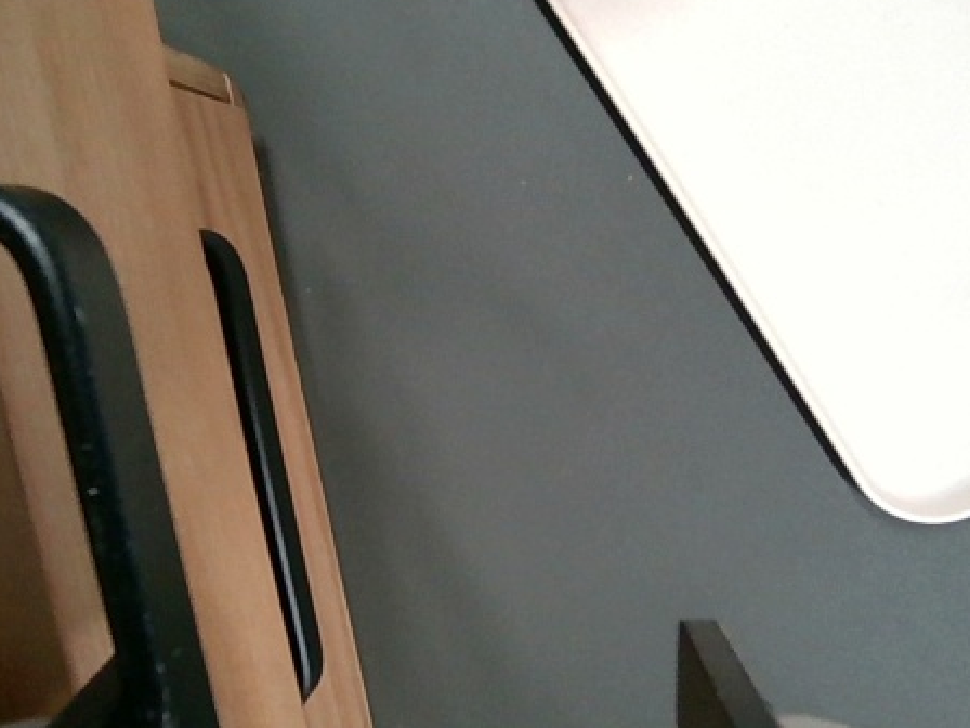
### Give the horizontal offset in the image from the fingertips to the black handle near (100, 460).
1.7 in to the left

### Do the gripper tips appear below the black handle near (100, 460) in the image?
yes

